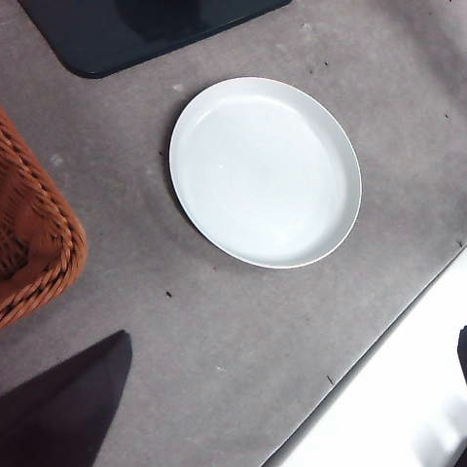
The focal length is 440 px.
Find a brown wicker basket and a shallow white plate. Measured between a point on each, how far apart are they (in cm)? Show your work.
Brown wicker basket: pixel (32, 252), depth ≈ 31.2 cm
Shallow white plate: pixel (266, 172), depth ≈ 42.1 cm
Difference in the image plane ≈ 17.2 cm
Depth difference = 42.1 - 31.2 = 10.9 cm
Distance = √(difference in the image plane² + depth difference²) = √(17.2² + 10.9²) = 20.4 cm
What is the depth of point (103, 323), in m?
0.335
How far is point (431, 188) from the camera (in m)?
0.506
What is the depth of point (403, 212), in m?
0.480
